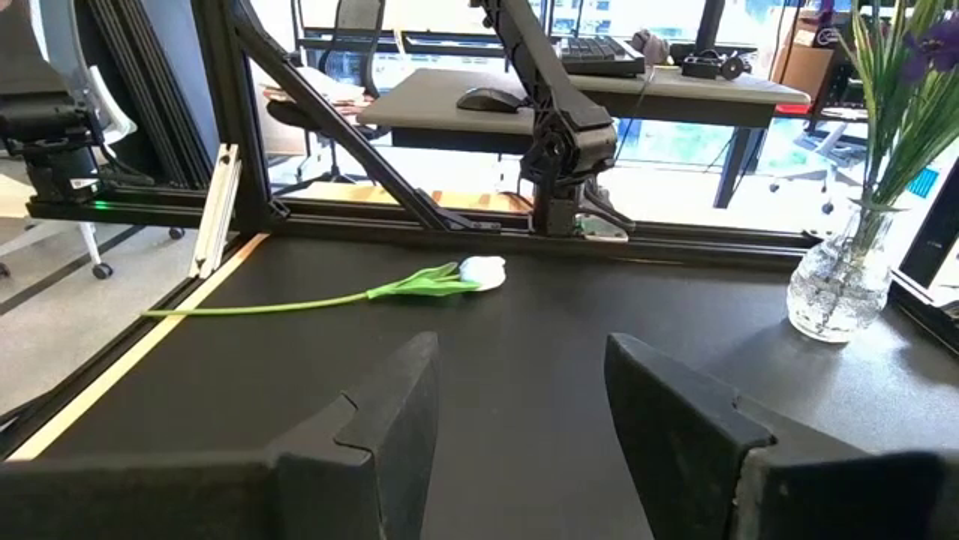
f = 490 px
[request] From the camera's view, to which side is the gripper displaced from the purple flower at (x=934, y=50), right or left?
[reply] Left
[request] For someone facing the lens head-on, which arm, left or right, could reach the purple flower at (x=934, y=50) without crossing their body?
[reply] Left
